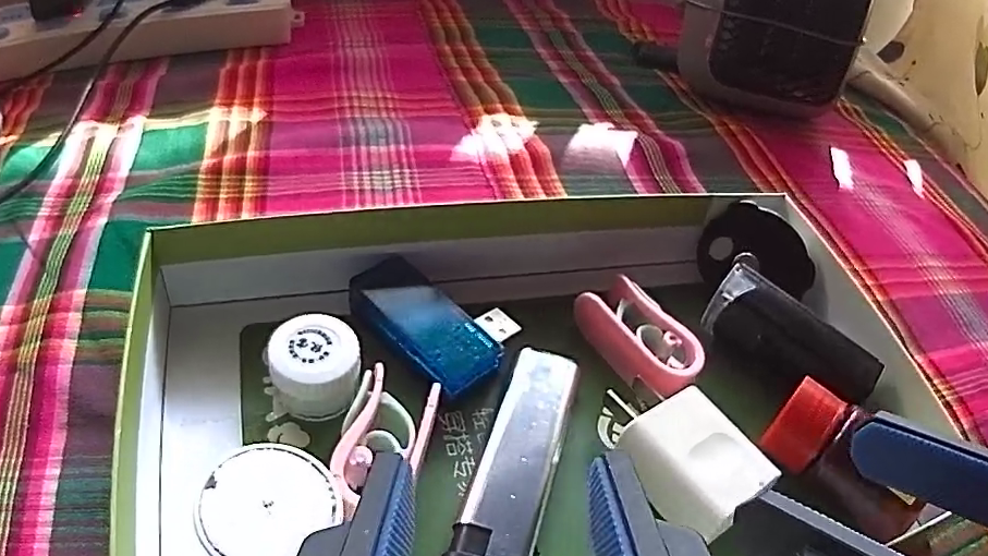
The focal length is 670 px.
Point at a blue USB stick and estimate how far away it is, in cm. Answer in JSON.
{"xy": [428, 322], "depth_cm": 20.7}
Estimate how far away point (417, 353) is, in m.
0.202
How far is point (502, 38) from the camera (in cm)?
41.6
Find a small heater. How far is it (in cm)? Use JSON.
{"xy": [782, 16], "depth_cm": 34.7}
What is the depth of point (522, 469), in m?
0.179
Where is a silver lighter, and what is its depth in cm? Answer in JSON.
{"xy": [515, 458], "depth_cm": 18.1}
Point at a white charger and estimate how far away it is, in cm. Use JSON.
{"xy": [695, 458], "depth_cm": 17.8}
